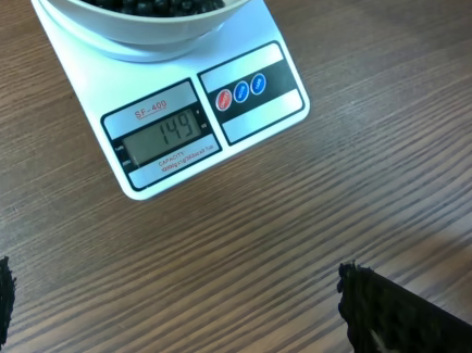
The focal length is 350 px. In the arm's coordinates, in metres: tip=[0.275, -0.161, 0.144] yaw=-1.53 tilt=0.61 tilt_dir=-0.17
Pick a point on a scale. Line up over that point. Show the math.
Scale: pixel (187, 101)
Spot straight below the gripper: (150, 235)
Error right in the picture: about 0.022 m
Error up in the picture: about 0.092 m
Picture right, in the arm's axes = (cos(yaw), sin(yaw)) = (cos(-1.53), sin(-1.53)) = (0.041, -0.999)
Picture up, in the arm's axes = (-sin(yaw), cos(yaw)) = (0.999, 0.041)
Move = error right * picture right + error up * picture up = 0.022 * (0.041, -0.999) + 0.092 * (0.999, 0.041) = (0.093, -0.018) m
Target = tip + move = (0.275, -0.161) + (0.093, -0.018) = (0.368, -0.179) m
Distance to move = sqrt(0.093^2 + (-0.018)^2) = 0.095 m
Lined up already (within 0.02 m)? 0.095 >= 0.02, so no
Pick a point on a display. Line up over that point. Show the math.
Display: pixel (175, 130)
Spot straight below the gripper: (150, 235)
Error right in the picture: about 0.014 m
Error up in the picture: about 0.072 m
Picture right, in the arm's axes = (cos(yaw), sin(yaw)) = (cos(-1.53), sin(-1.53)) = (0.041, -0.999)
Picture up, in the arm's axes = (-sin(yaw), cos(yaw)) = (0.999, 0.041)
Move = error right * picture right + error up * picture up = 0.014 * (0.041, -0.999) + 0.072 * (0.999, 0.041) = (0.073, -0.011) m
Target = tip + move = (0.275, -0.161) + (0.073, -0.011) = (0.348, -0.172) m
Distance to move = sqrt(0.073^2 + (-0.011)^2) = 0.074 m
Lined up already (within 0.02 m)? 0.074 >= 0.02, so no
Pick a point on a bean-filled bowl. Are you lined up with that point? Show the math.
Bean-filled bowl: pixel (146, 3)
Spot straight below the gripper: (150, 235)
Error right in the picture: about -0.009 m
Error up in the picture: about 0.137 m
Picture right, in the arm's axes = (cos(yaw), sin(yaw)) = (cos(-1.53), sin(-1.53)) = (0.041, -0.999)
Picture up, in the arm's axes = (-sin(yaw), cos(yaw)) = (0.999, 0.041)
Move = error right * picture right + error up * picture up = -0.009 * (0.041, -0.999) + 0.137 * (0.999, 0.041) = (0.136, 0.015) m
Target = tip + move = (0.275, -0.161) + (0.136, 0.015) = (0.411, -0.146) m
Distance to move = sqrt(0.136^2 + 0.015^2) = 0.137 m
Lined up (within 0.02 m)? 0.137 >= 0.02, so no
